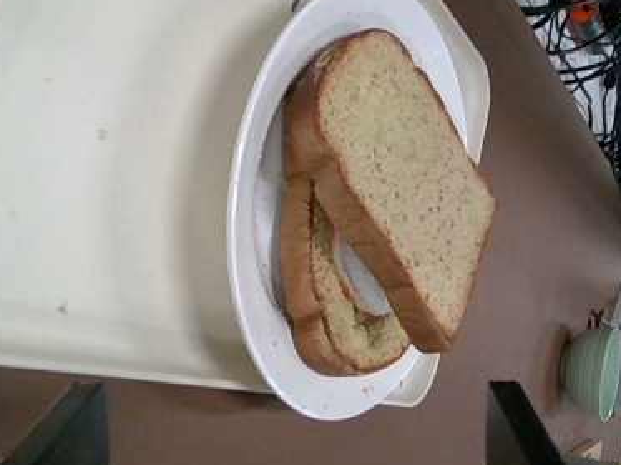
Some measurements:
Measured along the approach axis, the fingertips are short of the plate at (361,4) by 16.3cm.
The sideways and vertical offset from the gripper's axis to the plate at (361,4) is 2.1cm right and 12.1cm up.
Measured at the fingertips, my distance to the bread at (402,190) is 14.9cm.
